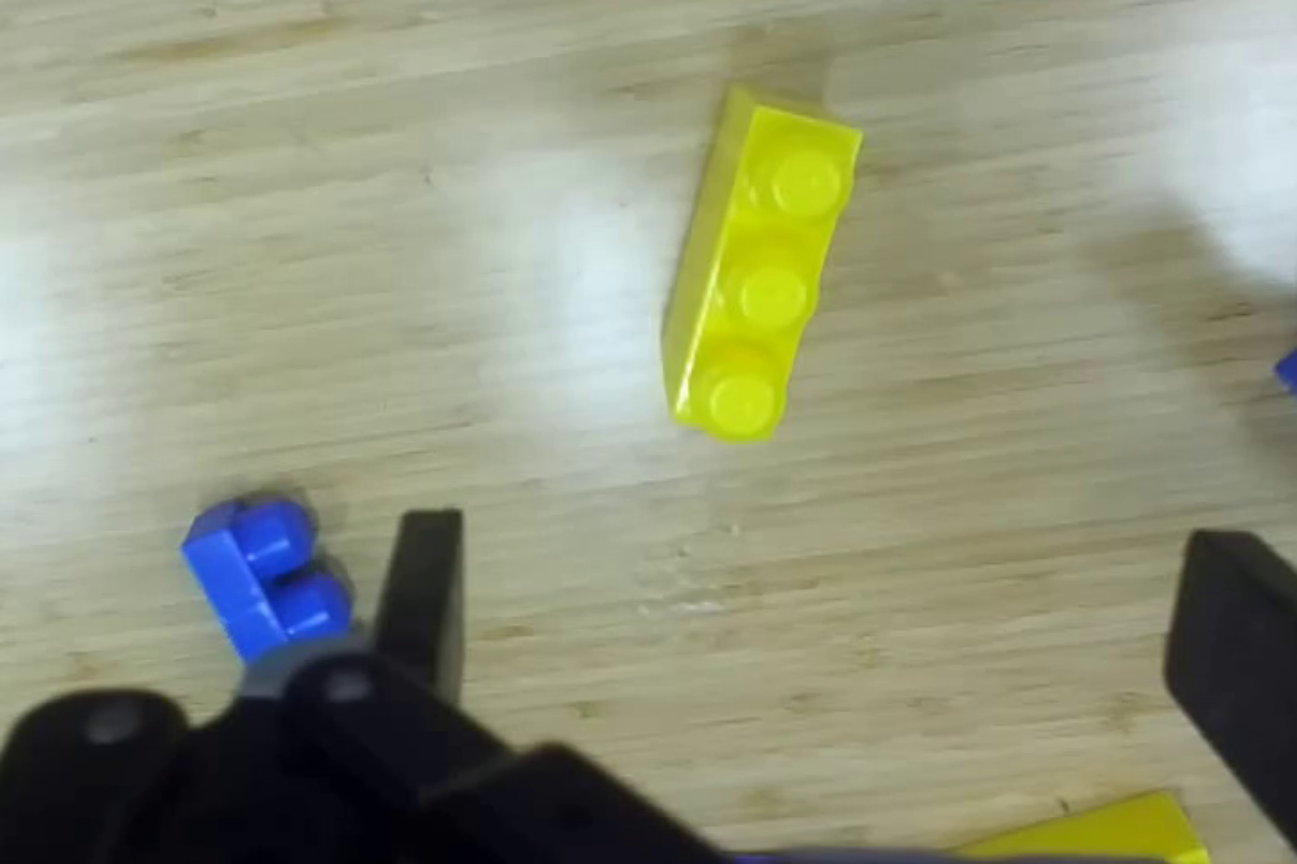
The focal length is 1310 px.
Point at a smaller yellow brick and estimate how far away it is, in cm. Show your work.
Position in the image: (778, 180)
Edges: (706, 429), (797, 112)
Apparent size = √((797 - 706)² + (429 - 112)²) = 330 px
Real size ≈ 9.2 cm
Depth = focal length × real size / apparent size = 1310 × 9.2 / 330 = 36.5 cm
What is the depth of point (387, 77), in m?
0.438
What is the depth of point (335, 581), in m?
0.478
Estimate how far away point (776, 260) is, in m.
0.367
